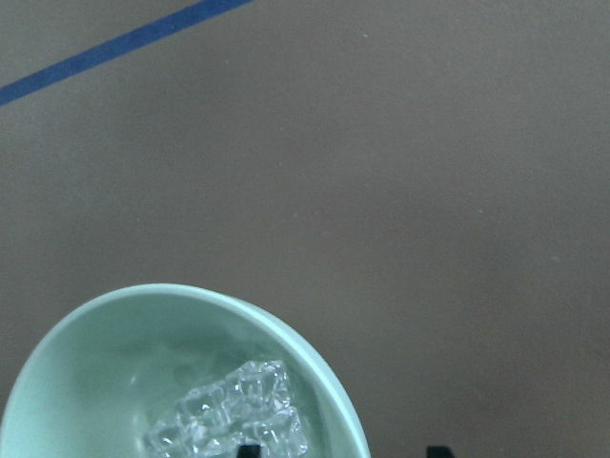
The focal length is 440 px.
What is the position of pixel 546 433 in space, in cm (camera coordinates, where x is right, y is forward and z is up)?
(8.7, 15.9, -7.4)

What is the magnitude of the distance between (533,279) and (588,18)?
99 mm

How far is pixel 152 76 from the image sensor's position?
0.215m

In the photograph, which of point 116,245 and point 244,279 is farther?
point 116,245

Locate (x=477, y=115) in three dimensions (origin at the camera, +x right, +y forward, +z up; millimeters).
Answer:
(67, 172, 43)

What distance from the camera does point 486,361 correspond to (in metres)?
0.166

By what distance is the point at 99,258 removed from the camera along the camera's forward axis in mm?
218

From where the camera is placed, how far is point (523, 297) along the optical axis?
16.3cm

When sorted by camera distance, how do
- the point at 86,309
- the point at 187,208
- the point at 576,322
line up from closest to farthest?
the point at 576,322, the point at 86,309, the point at 187,208

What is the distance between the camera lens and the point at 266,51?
0.199 meters

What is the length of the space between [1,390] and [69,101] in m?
0.157

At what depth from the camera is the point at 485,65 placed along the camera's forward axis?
0.172m

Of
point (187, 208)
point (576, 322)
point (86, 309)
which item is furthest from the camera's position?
point (187, 208)

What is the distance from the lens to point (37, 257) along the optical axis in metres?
0.229

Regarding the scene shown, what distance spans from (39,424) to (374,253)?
0.490 feet

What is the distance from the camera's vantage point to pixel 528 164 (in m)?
0.166

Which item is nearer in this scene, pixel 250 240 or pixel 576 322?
pixel 576 322

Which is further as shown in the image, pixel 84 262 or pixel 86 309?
pixel 84 262

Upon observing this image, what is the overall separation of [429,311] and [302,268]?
0.178 feet

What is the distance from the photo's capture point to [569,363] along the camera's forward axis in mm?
158

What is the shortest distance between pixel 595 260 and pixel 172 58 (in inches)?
7.88

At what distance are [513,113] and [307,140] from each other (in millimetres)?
82

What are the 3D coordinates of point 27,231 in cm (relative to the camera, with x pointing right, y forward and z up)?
(-14.7, 23.3, -0.2)
